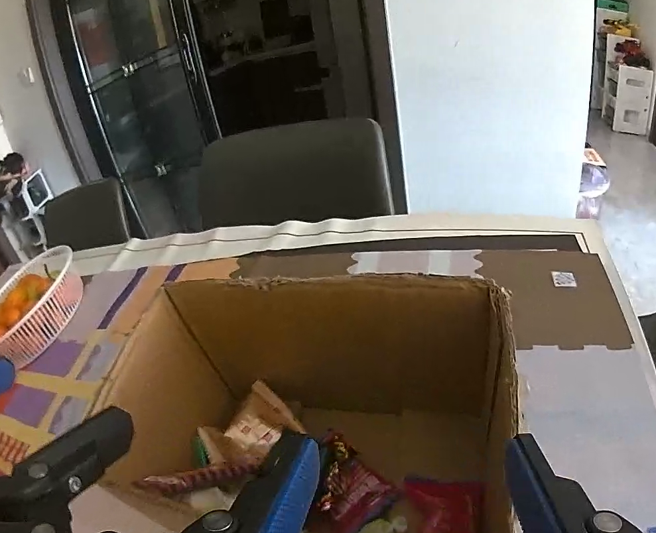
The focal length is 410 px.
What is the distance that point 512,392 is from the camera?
0.157 metres

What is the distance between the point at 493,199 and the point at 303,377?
3.950ft

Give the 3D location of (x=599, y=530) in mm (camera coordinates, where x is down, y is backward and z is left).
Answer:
(49, -52, -49)

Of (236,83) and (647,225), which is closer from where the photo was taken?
(647,225)

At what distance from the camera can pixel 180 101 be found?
1.549 metres

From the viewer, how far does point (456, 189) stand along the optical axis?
4.381ft

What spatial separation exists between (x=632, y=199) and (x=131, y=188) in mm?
2685

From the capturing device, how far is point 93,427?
114mm

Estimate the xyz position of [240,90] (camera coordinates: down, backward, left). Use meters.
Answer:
(-1.567, -3.357, 0.828)

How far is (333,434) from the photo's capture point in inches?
11.45

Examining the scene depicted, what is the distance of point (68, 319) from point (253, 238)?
1.164 ft

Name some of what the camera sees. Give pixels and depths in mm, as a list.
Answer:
- open brown cardboard box (247, 333): 296 mm

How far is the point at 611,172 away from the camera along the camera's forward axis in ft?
6.931

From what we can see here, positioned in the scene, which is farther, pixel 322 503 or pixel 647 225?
pixel 647 225

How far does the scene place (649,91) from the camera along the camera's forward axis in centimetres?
230.5

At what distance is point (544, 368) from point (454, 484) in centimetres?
14.8

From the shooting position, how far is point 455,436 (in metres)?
0.287

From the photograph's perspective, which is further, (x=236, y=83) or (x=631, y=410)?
(x=236, y=83)
